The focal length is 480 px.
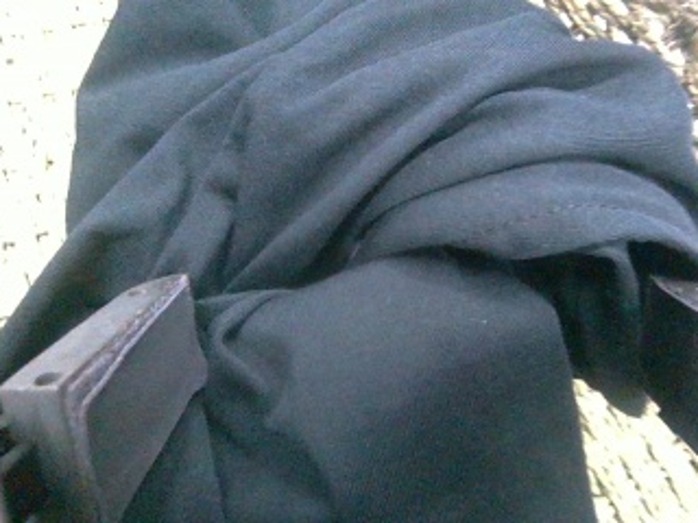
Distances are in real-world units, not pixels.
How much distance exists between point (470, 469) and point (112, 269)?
0.078 m

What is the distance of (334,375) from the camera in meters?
0.075

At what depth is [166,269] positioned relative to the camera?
0.317 feet

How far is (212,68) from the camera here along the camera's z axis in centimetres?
10.7

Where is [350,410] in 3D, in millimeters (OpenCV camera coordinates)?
(0, 23, 73)

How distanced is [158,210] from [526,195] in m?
0.071

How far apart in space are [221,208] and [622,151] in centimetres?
7.6

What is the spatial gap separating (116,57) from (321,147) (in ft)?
0.231

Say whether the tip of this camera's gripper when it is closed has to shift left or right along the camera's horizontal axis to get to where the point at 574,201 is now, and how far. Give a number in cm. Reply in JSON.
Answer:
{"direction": "right", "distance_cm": 2.1}

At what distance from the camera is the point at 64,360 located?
6.1cm

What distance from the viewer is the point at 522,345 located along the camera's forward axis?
7.0 centimetres

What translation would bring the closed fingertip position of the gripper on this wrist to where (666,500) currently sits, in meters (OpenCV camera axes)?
(0.092, 0.072, 0.040)

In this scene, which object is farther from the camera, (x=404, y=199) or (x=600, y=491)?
(x=600, y=491)

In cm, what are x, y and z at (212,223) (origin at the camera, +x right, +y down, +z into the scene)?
(-2.7, -0.8, 9.7)

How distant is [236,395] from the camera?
0.086m

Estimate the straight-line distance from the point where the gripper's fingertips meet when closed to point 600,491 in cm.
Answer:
10.5

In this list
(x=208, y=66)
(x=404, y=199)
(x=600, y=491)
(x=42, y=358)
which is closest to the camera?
(x=42, y=358)

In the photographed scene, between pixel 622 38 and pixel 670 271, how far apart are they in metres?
0.108

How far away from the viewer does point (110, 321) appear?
0.072 metres

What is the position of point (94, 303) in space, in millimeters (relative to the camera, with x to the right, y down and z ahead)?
(-53, 9, 100)

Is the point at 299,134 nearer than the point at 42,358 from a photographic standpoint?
No

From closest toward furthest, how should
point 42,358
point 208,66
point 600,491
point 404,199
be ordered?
point 42,358 → point 404,199 → point 208,66 → point 600,491

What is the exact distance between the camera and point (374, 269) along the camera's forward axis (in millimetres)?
81

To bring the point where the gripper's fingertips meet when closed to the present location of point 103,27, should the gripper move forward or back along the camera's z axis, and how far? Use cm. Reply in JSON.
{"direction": "forward", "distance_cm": 6.8}

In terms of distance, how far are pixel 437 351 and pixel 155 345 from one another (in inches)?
1.69

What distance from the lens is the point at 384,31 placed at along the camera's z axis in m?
0.094

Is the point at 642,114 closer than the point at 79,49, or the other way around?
the point at 642,114
